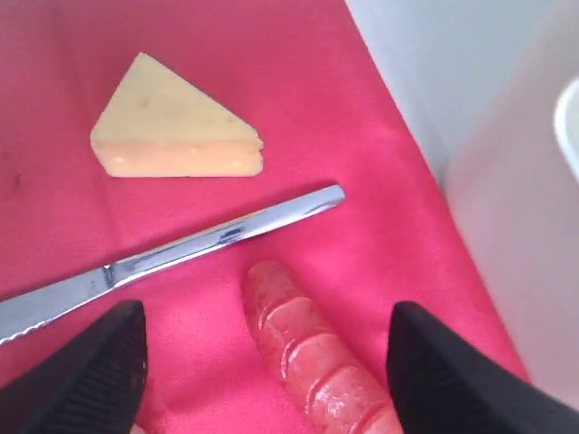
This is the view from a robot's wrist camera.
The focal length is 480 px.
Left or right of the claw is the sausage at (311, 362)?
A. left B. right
B.
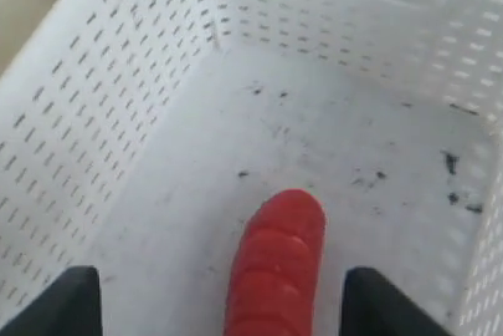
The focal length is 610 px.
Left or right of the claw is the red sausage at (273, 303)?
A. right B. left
A.
